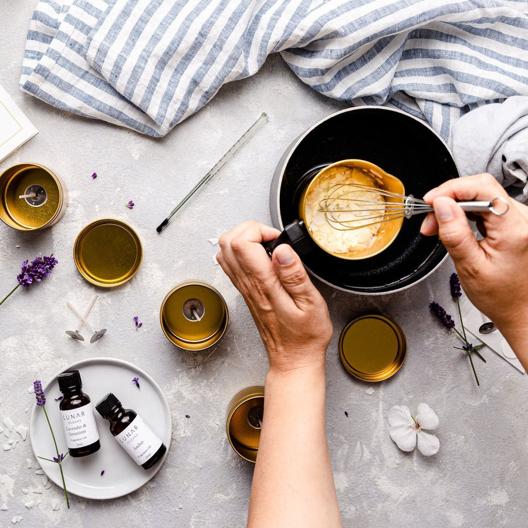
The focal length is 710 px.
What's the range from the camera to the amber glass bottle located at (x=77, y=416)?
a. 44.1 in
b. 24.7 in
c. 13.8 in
b
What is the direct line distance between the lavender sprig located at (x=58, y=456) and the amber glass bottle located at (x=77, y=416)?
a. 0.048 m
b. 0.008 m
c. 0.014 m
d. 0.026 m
a
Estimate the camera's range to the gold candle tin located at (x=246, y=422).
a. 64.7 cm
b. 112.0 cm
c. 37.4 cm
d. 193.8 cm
a
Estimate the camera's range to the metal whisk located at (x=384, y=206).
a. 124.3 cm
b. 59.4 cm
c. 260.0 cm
b
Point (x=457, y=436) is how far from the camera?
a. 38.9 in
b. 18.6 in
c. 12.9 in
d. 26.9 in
d
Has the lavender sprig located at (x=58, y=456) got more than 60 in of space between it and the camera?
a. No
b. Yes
a
